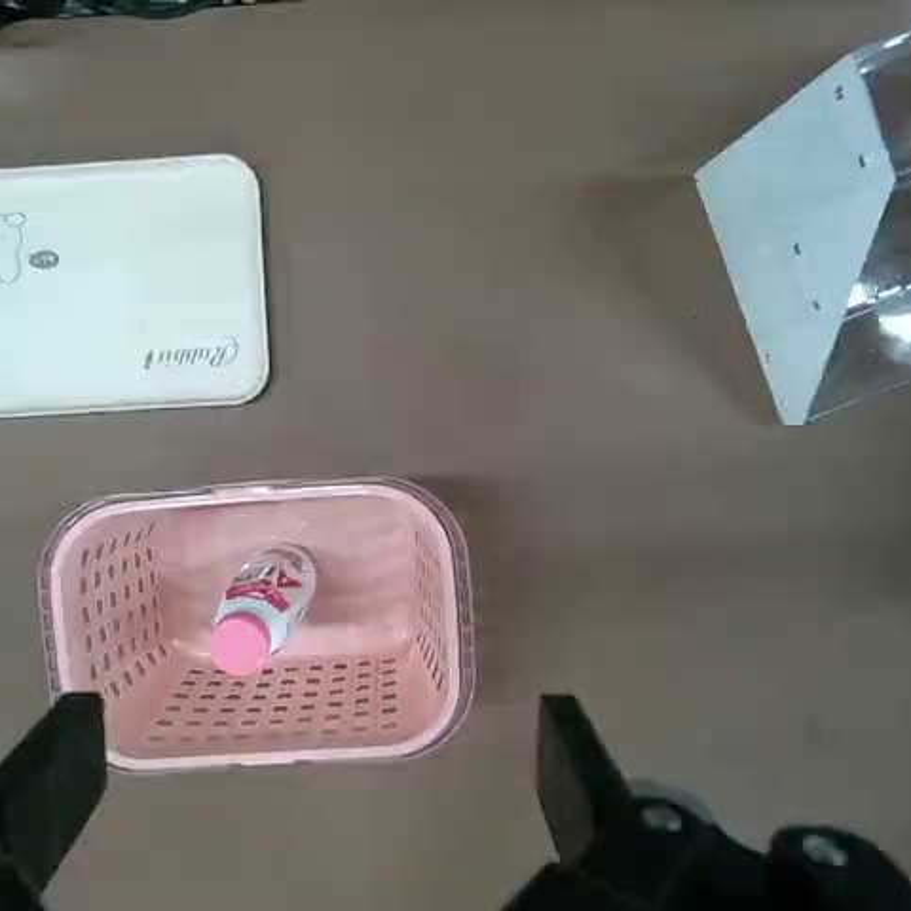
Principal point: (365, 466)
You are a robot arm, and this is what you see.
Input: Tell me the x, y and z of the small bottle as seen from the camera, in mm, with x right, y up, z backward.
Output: -67, -92, -510
